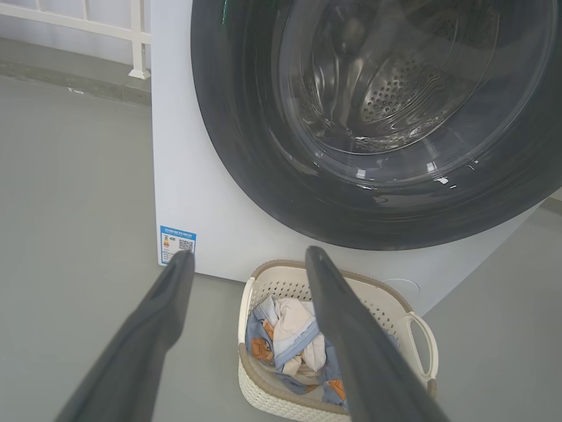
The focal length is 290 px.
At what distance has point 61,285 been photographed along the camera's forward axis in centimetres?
51.0

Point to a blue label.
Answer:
(175, 242)

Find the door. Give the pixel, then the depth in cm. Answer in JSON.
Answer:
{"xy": [246, 147], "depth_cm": 38.3}

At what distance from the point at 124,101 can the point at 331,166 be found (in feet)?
3.597

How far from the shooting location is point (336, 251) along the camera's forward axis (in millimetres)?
526

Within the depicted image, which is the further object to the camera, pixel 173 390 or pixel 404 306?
pixel 404 306

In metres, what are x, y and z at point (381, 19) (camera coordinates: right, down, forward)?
(0.117, -0.223, 0.350)

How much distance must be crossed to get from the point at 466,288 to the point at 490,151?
21.99 inches

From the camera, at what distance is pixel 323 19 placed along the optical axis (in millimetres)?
343

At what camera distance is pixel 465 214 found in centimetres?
41.7

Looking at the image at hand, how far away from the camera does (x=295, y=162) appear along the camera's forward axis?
16.06 inches

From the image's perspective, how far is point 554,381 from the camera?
0.636 m

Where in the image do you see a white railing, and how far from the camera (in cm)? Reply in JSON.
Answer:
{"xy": [136, 35], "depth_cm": 108.9}

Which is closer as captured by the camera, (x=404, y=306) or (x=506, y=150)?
(x=506, y=150)

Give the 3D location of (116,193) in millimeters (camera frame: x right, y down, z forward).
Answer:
(-437, -47, 742)

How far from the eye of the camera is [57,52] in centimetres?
119.4

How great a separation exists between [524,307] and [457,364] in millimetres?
357

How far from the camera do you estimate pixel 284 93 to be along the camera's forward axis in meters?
0.373

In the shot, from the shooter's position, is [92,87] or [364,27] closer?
[364,27]

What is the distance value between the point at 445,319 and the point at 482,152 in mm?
475
